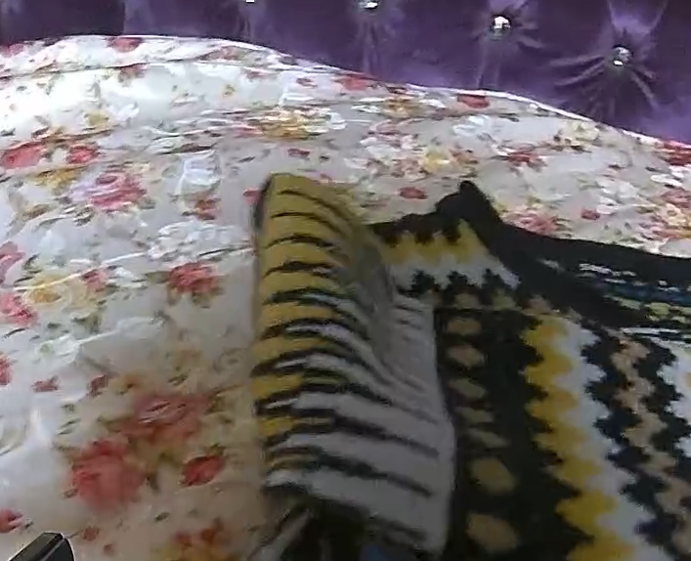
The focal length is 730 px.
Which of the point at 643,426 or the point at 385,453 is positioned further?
the point at 643,426

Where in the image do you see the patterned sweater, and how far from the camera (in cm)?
(618, 416), 23.2 cm

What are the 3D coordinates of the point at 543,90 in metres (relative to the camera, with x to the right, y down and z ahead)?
(0.152, -0.145, 0.526)

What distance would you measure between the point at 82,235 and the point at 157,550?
15.8 centimetres

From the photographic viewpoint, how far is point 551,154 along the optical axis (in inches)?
16.99

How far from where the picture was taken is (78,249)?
0.928ft

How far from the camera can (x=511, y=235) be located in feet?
1.110

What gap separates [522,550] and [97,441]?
0.429 feet

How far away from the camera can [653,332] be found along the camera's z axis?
11.53 inches

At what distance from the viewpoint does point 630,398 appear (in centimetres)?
24.0

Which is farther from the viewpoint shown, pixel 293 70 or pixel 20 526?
pixel 293 70

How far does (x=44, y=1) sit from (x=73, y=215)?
0.295 metres

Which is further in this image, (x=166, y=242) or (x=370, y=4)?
(x=370, y=4)

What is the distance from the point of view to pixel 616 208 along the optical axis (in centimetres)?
40.2

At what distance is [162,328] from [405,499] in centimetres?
11.6

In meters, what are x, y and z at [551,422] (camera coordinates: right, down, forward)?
(0.067, 0.043, 0.223)

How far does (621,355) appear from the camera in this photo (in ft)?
0.850

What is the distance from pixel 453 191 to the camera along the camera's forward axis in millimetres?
376
